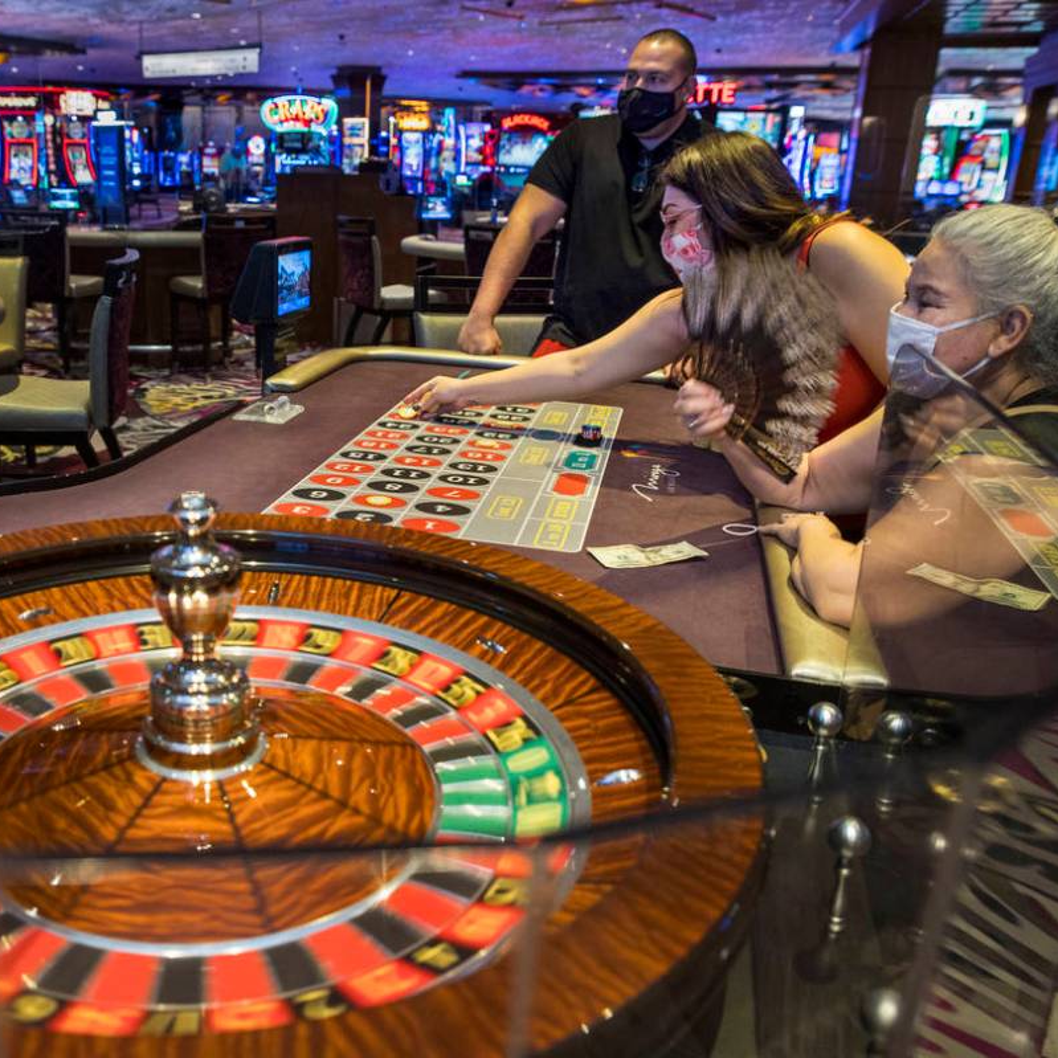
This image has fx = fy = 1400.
What is the distance between the camera and the white surgical mask seen at (x=920, y=350)? Roughly is fine.
Answer:
The image puts the white surgical mask seen at (x=920, y=350) at a depth of 5 feet.
Estimate how far from the lens point (x=491, y=577) is. Roughly is fine.
Answer:
The scene depth at point (x=491, y=577) is 5 feet.
Which of point (x=188, y=797) and point (x=825, y=871) is at the front, depth-wise?
Answer:
Depth-wise, of point (x=188, y=797) and point (x=825, y=871), the nearer is point (x=825, y=871).
For this image, determine the depth of point (x=85, y=585). Roughly is fine.
Answer:
The image puts point (x=85, y=585) at a depth of 5 feet.
